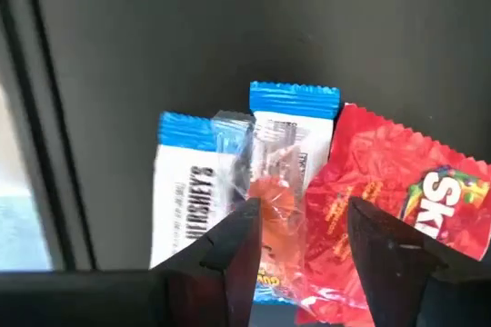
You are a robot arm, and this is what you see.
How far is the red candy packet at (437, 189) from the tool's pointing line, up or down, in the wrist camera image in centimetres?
Up by 0.7 centimeters

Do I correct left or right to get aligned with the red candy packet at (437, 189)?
Right

